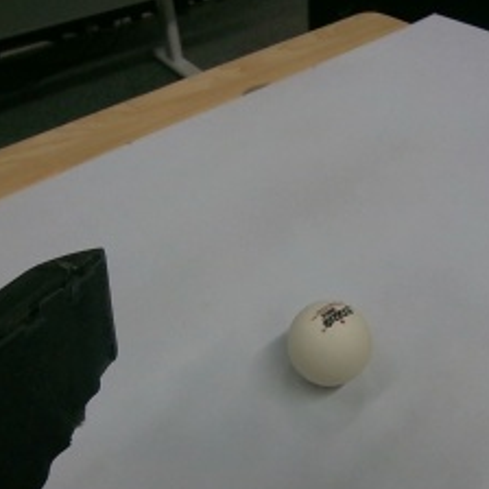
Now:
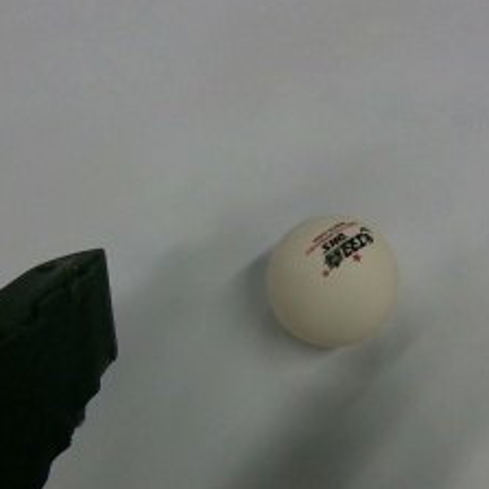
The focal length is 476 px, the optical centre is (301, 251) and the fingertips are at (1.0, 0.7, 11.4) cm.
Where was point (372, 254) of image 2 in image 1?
[352, 320]
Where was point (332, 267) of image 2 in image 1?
[327, 327]
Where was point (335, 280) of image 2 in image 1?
[330, 334]
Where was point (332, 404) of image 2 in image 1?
[330, 428]
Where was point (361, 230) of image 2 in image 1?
[345, 307]
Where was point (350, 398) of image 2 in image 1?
[343, 424]
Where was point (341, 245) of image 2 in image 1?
[333, 314]
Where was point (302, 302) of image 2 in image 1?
[309, 349]
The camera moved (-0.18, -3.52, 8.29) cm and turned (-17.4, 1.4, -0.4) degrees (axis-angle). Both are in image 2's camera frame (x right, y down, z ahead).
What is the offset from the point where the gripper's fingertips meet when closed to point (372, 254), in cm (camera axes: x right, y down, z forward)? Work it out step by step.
Same point in image 1: (352, 320)
Lens distortion: small
With the camera's turn undone = (352, 320) rotated by (17.4, -1.4, 0.4) degrees = (340, 175)
Disparity in y = 175 - 254 = -79 px
Pixels from centre = 175 - 251 = -76 px
Depth = (focal length * move down - pixels from centre * move ahead) / disparity = (476 * (-3.52) - (-76) * 8.29) / (-79) = (-1675.52 - (-630.04)) / (-79) = -1045.48 / (-79) = 13.2 cm
Right of the camera = (x - centre x) * depth / focal length = (372 - 301) * 13.2 / 476 = 2.0 cm
Down from the camera = (y - centre y) * depth / focal length = (254 - 251) * 13.2 / 476 = 0.1 cm
From the fingertips = (right, down, depth) - fingertips = (2.0, 0.1, 13.2) - (1.0, 0.7, 11.4) = (1.0, -0.6, 1.8) cm
Would closing now pinch that exact spot? no
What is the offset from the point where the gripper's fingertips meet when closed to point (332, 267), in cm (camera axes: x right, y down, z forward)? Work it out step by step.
Same point in image 1: (327, 327)
Lens distortion: small
With the camera's turn undone = (327, 327) rotated by (17.4, -1.4, 0.4) degrees = (315, 181)
Disparity in y = 181 - 267 = -86 px
Pixels from centre = 181 - 251 = -70 px
Depth = (focal length * move down - pixels from centre * move ahead) / disparity = (476 * (-3.52) - (-70) * 8.29) / (-86) = (-1675.52 - (-580.3)) / (-86) = -1095.22 / (-86) = 12.7 cm
Right of the camera = (x - centre x) * depth / focal length = (332 - 301) * 12.7 / 476 = 0.8 cm
Down from the camera = (y - centre y) * depth / focal length = (267 - 251) * 12.7 / 476 = 0.4 cm
From the fingertips = (right, down, depth) - fingertips = (0.8, 0.4, 12.7) - (1.0, 0.7, 11.4) = (-0.2, -0.3, 1.3) cm
Would closing now pinch that exact spot? maybe
